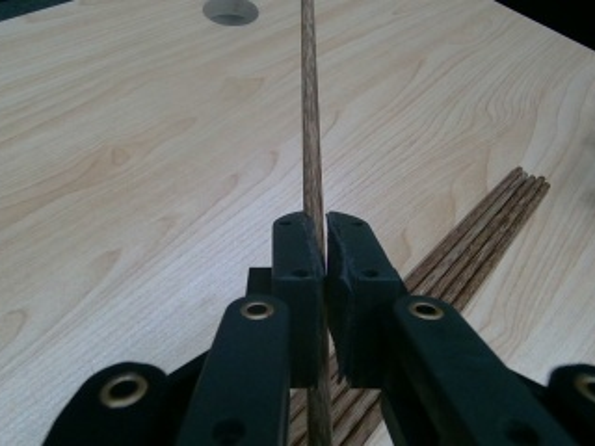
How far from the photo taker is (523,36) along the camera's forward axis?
0.404 m

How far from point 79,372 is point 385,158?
21.8cm

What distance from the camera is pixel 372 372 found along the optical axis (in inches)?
3.23

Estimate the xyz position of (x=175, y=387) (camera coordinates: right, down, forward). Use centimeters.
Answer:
(-1.9, 2.6, 6.2)

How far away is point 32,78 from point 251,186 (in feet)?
0.586

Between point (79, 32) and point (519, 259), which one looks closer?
point (519, 259)

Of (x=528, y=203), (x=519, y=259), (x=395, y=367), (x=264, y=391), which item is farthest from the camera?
(x=528, y=203)

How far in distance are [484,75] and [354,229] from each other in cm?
31.9

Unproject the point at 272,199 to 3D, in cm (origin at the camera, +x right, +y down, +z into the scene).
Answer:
(-1.6, -1.4, 24.4)

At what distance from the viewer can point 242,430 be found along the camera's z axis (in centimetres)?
4.9

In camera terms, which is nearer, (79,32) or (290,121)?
(290,121)

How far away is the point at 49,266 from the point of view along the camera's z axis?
199 millimetres

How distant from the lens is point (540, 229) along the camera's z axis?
10.28 inches

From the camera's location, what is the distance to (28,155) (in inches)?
9.27

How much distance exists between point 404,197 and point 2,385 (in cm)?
23.2

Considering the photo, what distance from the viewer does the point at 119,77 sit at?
0.287 meters

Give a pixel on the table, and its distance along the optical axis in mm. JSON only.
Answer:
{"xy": [71, 186], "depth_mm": 228}

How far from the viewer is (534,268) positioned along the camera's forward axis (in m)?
0.243

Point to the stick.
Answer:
(311, 140)
